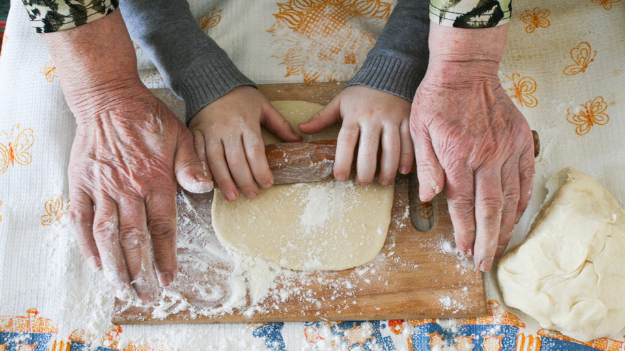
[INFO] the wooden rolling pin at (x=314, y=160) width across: 1.4 inches
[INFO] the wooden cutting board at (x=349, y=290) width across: 8.7 inches
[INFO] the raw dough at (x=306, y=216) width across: 6.7 inches
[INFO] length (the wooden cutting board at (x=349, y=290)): 13.5 inches
